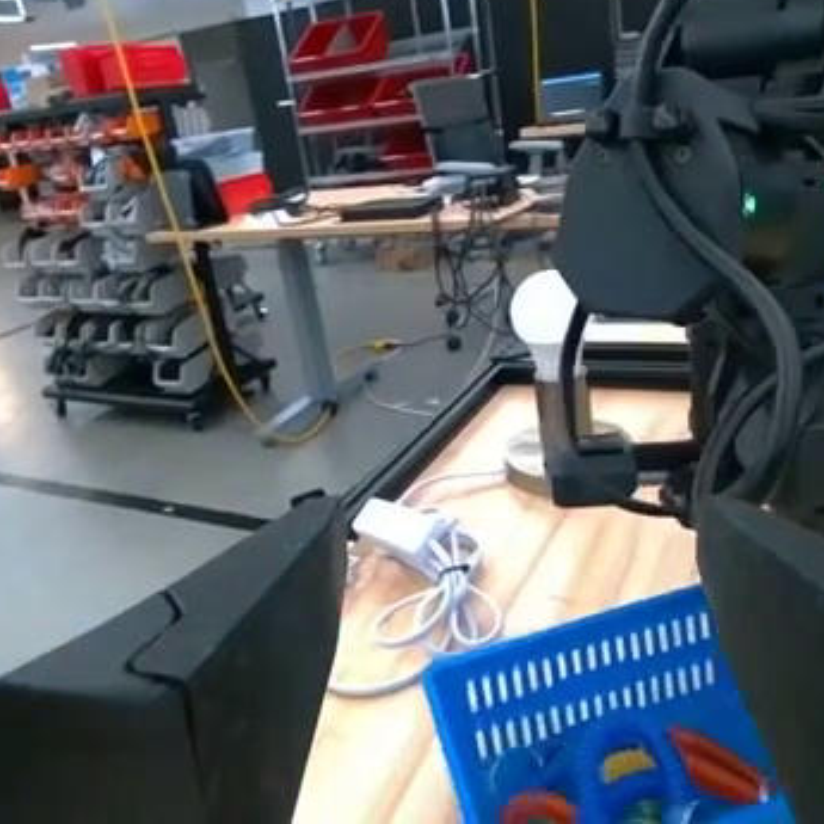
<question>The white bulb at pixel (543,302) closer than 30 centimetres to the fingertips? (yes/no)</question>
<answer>No</answer>
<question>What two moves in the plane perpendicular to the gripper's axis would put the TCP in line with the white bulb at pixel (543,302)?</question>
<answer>Right: 4.7 centimetres, down: 6.3 centimetres</answer>
